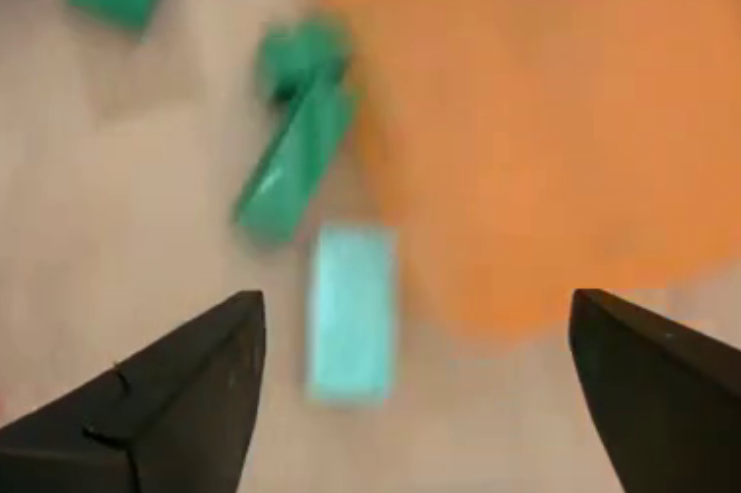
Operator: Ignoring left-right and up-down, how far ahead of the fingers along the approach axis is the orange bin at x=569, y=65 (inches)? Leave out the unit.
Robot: 8.4
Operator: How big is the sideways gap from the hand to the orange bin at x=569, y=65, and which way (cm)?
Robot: 9.2 right
